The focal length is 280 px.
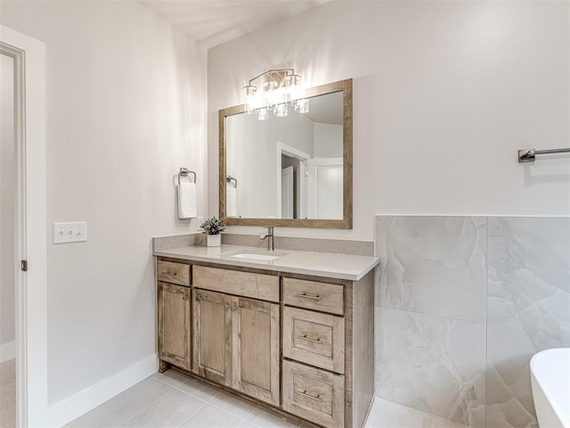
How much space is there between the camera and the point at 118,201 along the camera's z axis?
193 cm

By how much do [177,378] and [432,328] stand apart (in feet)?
5.86

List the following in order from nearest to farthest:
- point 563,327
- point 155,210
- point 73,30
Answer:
point 563,327 → point 73,30 → point 155,210

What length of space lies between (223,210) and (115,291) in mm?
1007

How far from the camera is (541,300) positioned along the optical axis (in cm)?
145

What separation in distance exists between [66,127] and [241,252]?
1.35 m

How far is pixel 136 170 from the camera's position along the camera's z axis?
2.04 meters

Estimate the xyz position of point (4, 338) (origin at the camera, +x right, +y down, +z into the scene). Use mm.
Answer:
(-2329, 1033, 2369)

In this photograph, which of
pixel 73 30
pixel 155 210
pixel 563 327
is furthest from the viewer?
pixel 155 210

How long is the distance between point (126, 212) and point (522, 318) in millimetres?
2455

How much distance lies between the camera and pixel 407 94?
178 cm

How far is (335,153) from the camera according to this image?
6.58 ft

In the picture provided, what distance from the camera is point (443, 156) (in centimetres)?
169

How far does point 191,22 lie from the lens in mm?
2256

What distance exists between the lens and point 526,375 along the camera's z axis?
148 centimetres

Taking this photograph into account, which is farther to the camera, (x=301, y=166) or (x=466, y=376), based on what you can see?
(x=301, y=166)

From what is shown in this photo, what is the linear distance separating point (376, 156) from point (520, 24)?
964 millimetres

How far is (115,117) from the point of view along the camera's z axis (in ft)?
6.25

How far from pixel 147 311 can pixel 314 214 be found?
144 cm

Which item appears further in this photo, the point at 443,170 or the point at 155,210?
the point at 155,210

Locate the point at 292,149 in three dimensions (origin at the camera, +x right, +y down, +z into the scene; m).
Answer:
(0.06, -0.50, 2.21)

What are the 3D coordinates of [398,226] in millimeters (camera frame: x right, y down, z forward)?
(715, 81, 1793)
